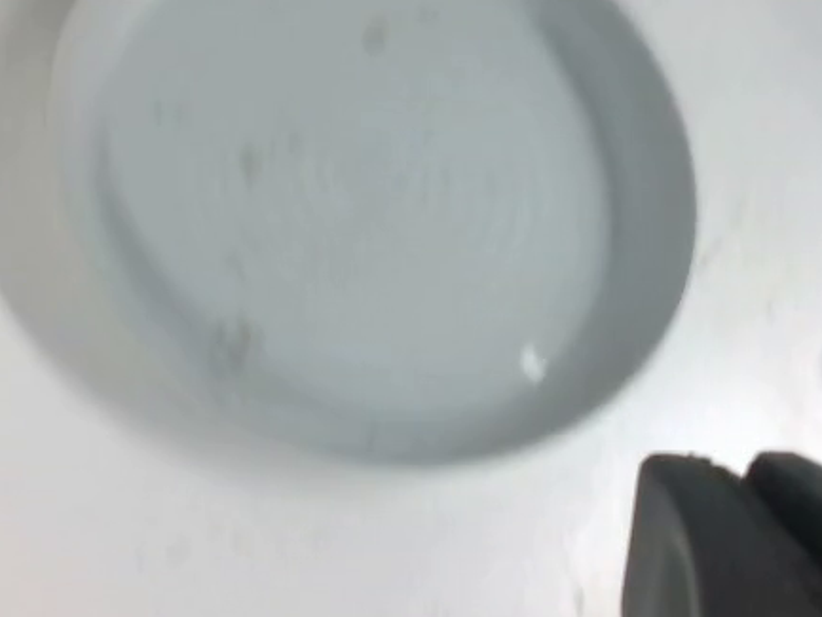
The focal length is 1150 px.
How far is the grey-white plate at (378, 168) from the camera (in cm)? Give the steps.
Real size ≈ 20.3 cm
Opposite edges: (63, 159), (688, 159)
Size in pixels = 688 - 63 = 625 px
Distance from the camera = focal length * real size / size in pixels = 1150 * 20.3 / 625 = 37.4 cm
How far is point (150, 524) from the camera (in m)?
0.326
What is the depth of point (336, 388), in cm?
34.6
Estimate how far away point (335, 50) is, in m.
0.382
